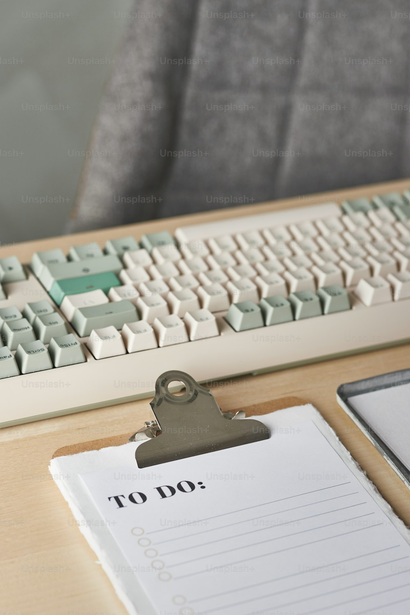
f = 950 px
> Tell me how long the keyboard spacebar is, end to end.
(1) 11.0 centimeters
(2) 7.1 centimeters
(1)
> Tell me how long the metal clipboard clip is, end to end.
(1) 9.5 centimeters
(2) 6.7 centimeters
(2)
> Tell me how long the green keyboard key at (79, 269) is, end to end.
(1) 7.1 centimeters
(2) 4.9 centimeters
(2)
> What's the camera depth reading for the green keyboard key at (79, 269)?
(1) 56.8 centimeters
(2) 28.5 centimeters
(1)
